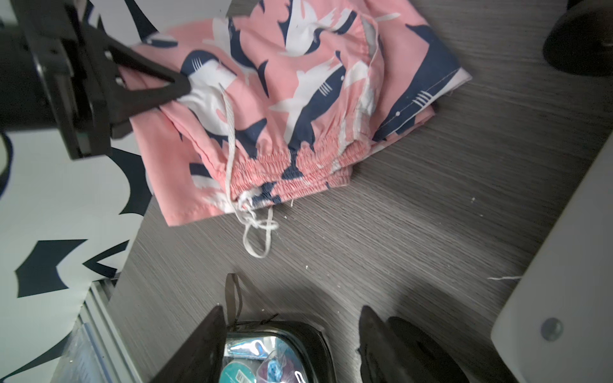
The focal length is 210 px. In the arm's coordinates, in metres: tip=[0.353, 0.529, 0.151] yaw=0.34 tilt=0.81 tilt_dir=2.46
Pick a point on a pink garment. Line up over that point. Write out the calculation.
Pink garment: pixel (330, 75)
Spot straight below the gripper: (358, 273)
Gap right in the image ≈ -0.006 m
Gap up in the image ≈ 0.176 m
Image right, in the arm's axes = (cos(yaw), sin(yaw)) = (cos(0.34), sin(0.34)) = (0.943, 0.333)
Image up, in the arm's axes = (-sin(yaw), cos(yaw)) = (-0.333, 0.943)
Move = gap right × image right + gap up × image up = -0.006 × (0.943, 0.333) + 0.176 × (-0.333, 0.943) = (-0.064, 0.164) m
Target = tip + move = (0.353, 0.529) + (-0.064, 0.164) = (0.289, 0.693) m
Distance to move = √((-0.064)² + 0.164²) = 0.176 m
Already lined up (within 0.02 m)? 0.176 ≥ 0.02, so no
